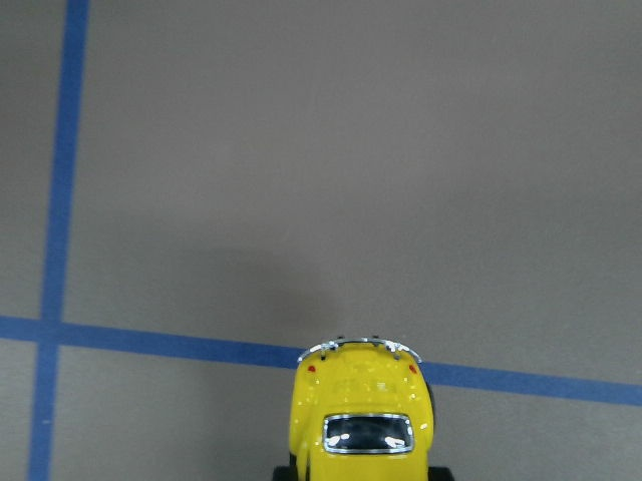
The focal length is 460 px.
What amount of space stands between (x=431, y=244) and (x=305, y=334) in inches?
2.84

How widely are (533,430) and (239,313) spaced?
0.488 feet

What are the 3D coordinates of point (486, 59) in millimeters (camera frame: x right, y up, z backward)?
(77, 84, -216)

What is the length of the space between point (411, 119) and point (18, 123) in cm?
18.0

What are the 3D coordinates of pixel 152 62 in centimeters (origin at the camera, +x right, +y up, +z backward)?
(-7.7, 8.1, -21.2)

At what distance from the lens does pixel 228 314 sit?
0.701 ft

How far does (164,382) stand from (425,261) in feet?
0.437

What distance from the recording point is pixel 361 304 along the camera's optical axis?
0.215 metres

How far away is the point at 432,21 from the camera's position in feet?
0.706

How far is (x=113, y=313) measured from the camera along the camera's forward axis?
0.696 feet

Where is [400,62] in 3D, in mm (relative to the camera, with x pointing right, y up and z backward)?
(37, 82, -215)

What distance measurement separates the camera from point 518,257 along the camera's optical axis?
0.217m

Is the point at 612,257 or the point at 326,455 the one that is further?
the point at 612,257

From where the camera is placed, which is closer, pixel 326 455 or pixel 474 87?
pixel 326 455

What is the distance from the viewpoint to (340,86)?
0.703 feet

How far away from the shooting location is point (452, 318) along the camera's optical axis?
216 mm

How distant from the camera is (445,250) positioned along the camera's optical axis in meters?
0.216

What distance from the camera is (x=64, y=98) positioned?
211mm

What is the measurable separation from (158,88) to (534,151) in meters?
0.176

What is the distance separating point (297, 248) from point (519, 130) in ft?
0.385

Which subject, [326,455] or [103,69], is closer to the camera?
[326,455]
